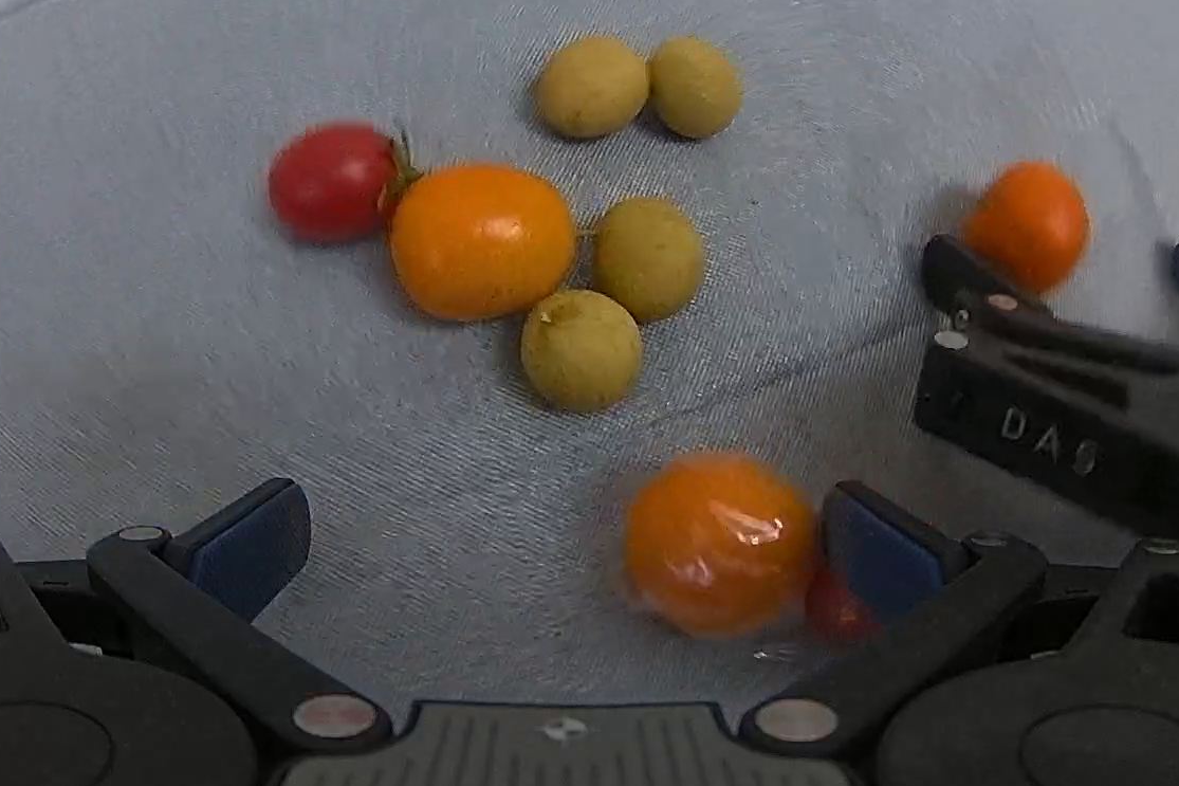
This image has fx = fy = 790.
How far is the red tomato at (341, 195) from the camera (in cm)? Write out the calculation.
Real span ≈ 2.6 cm
Edge pixels: (321, 125), (355, 241)
Apparent span = √((355 - 321)² + (241 - 125)²) = 121 px
Depth = focal length × real span / apparent span = 790 × 2.6 / 121 = 17.0 cm
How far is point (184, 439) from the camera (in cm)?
14.9
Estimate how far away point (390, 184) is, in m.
0.162
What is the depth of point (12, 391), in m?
0.150
